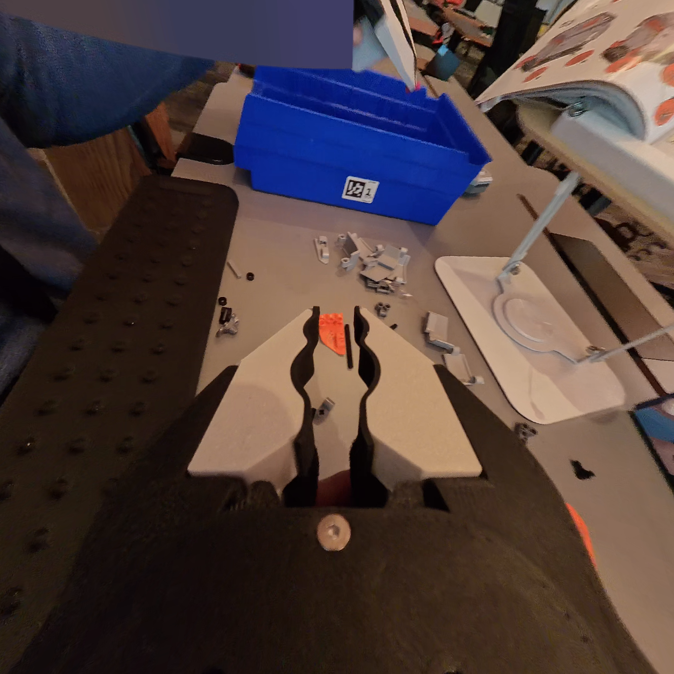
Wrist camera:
Where along the depth axis is the black studded mat at pixel column 120, row 310, counting from the camera?
8.2 in.
How far from the camera would you say pixel column 384, row 378 is?
3.5 in.
Is the open booklet at pixel column 598, row 58 more in the foreground than the blue sleeve at pixel column 73, row 91? Return a boolean.
True
What distance separates the black studded mat at pixel column 120, row 310 from the grey table at pixel column 284, row 240?
6.9 in.
distance from camera to the grey table at pixel column 284, row 240?
12.7 in.
